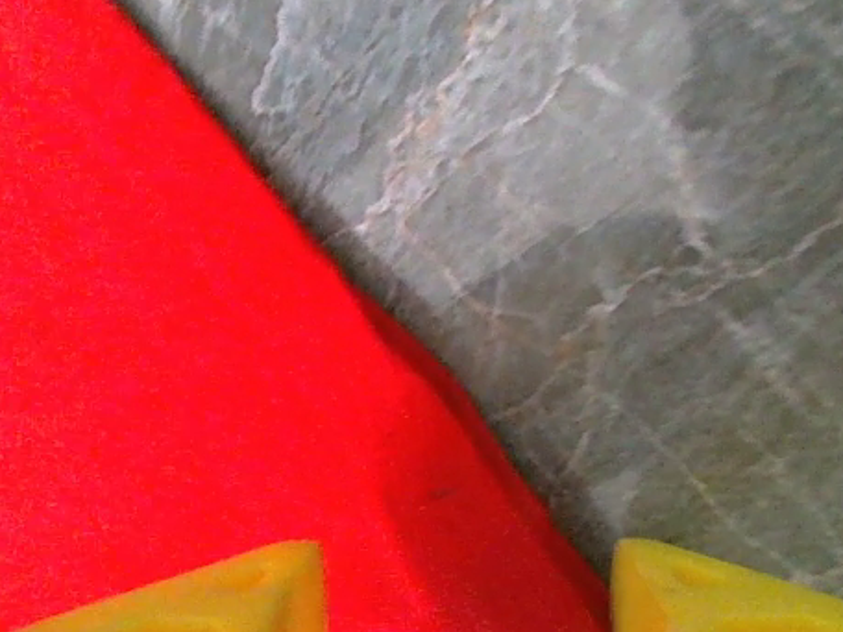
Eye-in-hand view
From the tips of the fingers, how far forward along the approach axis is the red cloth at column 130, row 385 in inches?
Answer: ~1.3 inches.
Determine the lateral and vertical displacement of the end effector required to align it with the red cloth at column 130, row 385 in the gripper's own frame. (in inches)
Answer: Left 2.2 inches / up 0.3 inches.
